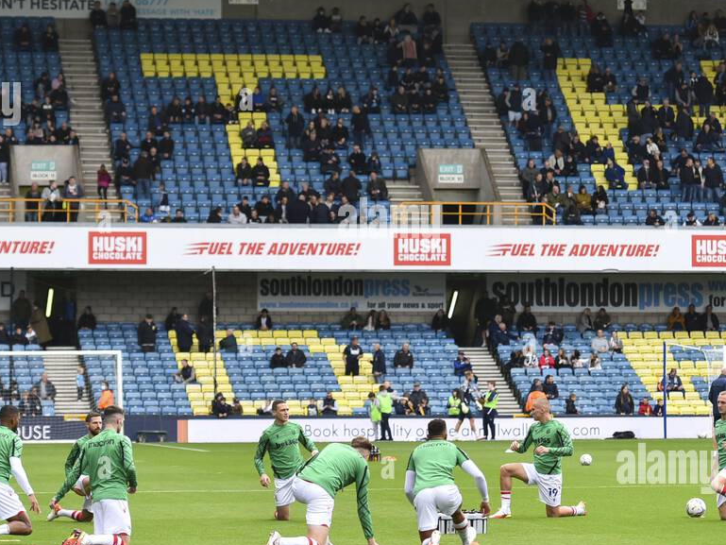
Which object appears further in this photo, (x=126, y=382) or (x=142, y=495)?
(x=126, y=382)

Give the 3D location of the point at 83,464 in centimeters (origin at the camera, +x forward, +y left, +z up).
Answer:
(1960, 303, -208)

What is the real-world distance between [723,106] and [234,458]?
2510 cm

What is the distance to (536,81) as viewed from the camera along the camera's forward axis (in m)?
58.3

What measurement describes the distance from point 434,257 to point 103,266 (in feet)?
30.5

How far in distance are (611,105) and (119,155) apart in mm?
15919

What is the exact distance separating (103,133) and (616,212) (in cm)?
1548

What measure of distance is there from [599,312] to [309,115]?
1078 centimetres

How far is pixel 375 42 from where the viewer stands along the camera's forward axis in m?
58.4

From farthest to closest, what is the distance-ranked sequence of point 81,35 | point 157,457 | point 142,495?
point 81,35 > point 157,457 > point 142,495

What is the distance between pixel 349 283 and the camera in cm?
5354

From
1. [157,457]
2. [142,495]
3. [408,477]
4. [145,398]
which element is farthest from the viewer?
[145,398]

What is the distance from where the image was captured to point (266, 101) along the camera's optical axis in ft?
183

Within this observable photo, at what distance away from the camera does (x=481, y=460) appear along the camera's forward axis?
37.8 meters

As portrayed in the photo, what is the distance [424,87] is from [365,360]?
10.5m

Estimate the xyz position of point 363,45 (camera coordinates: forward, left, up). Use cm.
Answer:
(5827, 0, 733)

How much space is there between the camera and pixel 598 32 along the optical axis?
2349 inches

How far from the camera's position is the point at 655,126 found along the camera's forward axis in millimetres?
56173

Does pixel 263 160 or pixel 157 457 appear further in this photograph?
pixel 263 160

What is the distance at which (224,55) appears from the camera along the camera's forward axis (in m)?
57.0

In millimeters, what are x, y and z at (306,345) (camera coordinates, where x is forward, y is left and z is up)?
(51316, 1613, -2070)

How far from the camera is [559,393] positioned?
165ft

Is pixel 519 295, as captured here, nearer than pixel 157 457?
No
